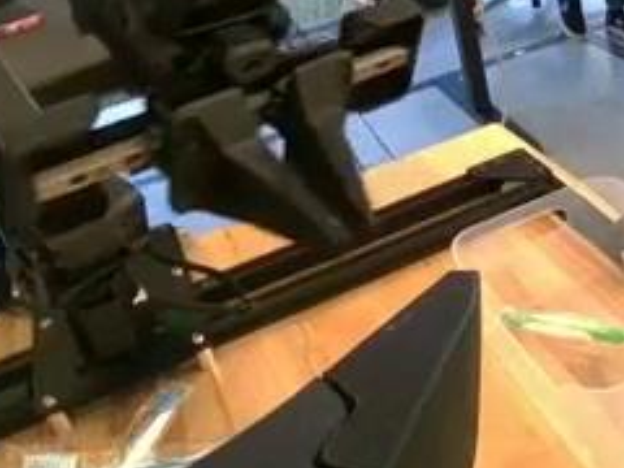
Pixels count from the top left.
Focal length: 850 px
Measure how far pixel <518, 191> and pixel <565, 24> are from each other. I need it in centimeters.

274.9cm

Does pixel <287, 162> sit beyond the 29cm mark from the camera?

yes

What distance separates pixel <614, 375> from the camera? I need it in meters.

0.541m

